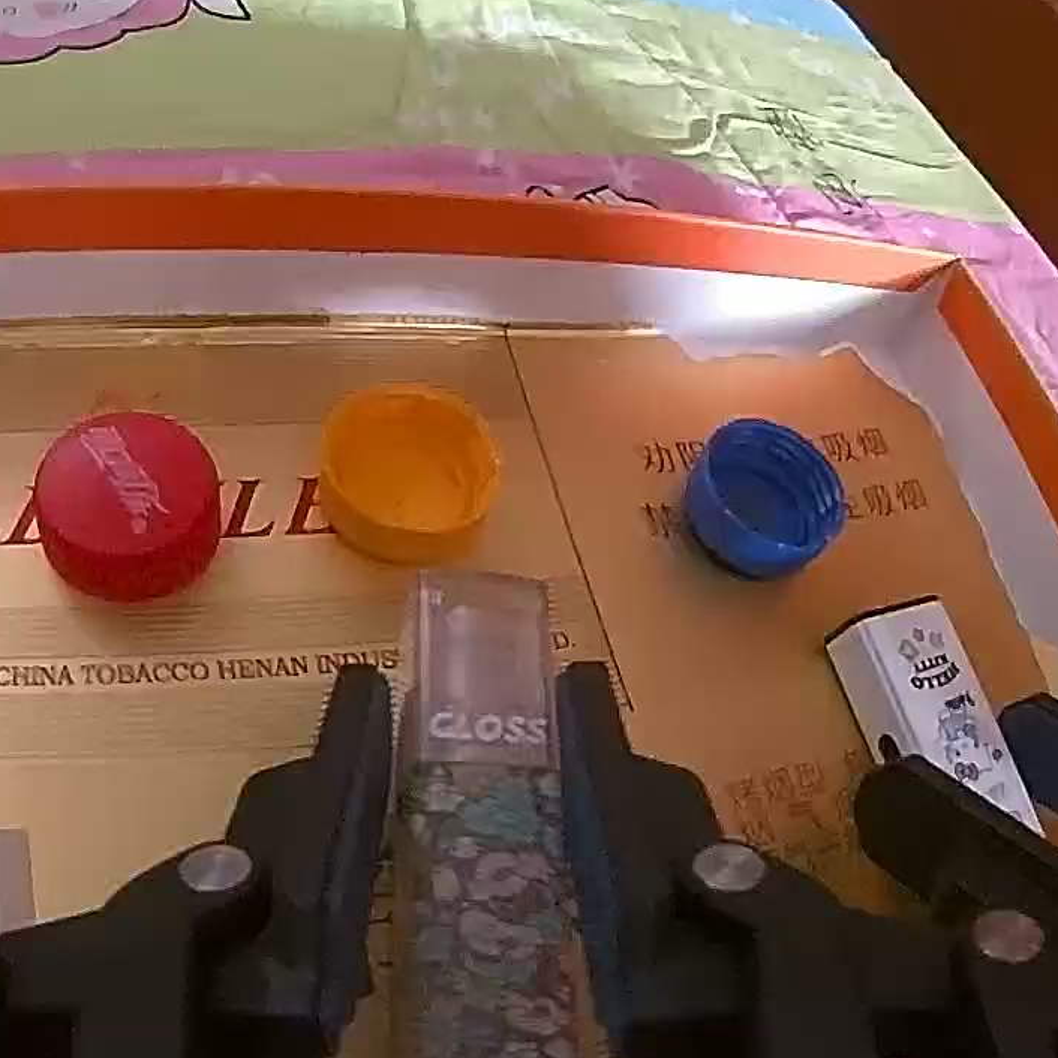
Toward the blue cap at pixel (x=768, y=498): must the red cap at pixel (x=126, y=492) shift left or right in the frame?

right

Is the blue cap at pixel (x=768, y=498) slimmer than 7 cm? Return a boolean.

True

